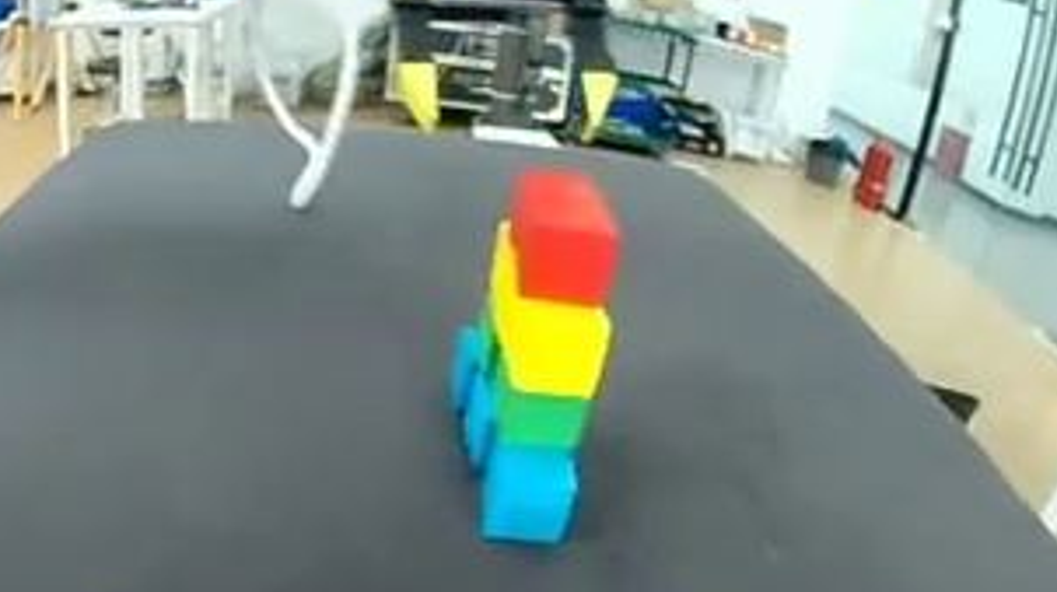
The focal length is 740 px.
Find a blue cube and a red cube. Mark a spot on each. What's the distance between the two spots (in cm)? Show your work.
Blue cube: at (526, 478), depth ≈ 27.2 cm
Red cube: at (558, 215), depth ≈ 25.2 cm
Offset across the image ≈ 9.5 cm
Depth offset = 27.2 - 25.2 = 2.0 cm
Distance = √(offset across the image² + depth offset²) = √(9.5² + 2.0²) = 9.7 cm
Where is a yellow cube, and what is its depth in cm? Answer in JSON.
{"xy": [551, 345], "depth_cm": 25.6}
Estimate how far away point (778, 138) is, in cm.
448.2
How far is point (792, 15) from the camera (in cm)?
417.8
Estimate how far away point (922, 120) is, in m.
3.663
